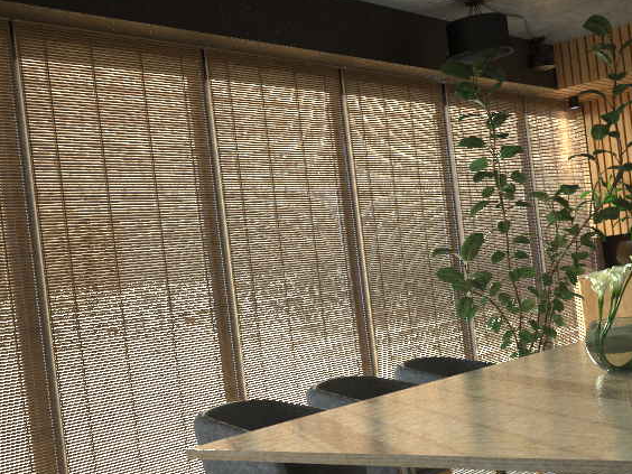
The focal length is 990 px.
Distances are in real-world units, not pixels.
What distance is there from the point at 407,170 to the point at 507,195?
0.92m

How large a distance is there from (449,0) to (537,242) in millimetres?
2905

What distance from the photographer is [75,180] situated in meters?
5.36

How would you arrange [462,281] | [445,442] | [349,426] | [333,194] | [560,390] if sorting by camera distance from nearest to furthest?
[445,442] → [349,426] → [560,390] → [333,194] → [462,281]

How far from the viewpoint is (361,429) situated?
376 cm

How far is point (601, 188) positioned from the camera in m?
10.8

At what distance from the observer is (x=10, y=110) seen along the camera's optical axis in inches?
200

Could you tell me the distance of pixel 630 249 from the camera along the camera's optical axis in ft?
33.3

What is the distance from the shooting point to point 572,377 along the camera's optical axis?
4714 mm

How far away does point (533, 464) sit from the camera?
2.87m

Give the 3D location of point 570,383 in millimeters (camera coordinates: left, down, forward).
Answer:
(-1113, 648, 4470)

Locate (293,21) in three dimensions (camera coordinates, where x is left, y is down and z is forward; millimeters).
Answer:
(159, -1420, 6697)

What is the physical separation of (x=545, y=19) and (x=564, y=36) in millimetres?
850

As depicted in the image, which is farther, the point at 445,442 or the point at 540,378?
the point at 540,378

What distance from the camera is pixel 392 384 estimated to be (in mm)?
5818

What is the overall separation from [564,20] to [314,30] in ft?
9.86

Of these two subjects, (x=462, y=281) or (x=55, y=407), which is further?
(x=462, y=281)

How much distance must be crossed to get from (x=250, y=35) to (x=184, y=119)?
70cm

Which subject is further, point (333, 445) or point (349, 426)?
point (349, 426)

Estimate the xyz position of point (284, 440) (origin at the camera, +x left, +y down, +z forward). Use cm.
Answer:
(12, 76, 368)

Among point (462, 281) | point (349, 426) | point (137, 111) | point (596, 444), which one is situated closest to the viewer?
point (596, 444)

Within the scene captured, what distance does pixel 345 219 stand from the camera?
7312 millimetres

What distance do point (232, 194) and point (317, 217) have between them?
0.88m
